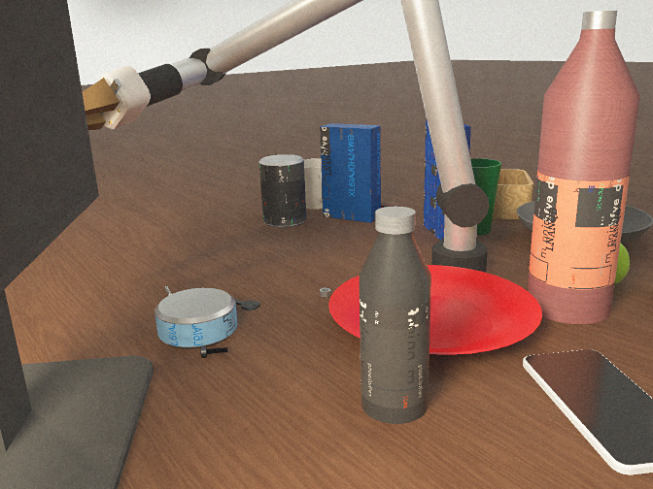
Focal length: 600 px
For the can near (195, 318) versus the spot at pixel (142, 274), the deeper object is the spot at pixel (142, 274).
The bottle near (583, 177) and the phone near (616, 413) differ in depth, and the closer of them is the phone.
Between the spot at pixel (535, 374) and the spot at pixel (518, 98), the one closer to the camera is the spot at pixel (535, 374).
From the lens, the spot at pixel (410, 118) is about 218.4 centimeters away.
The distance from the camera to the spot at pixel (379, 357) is 46.9 centimeters.
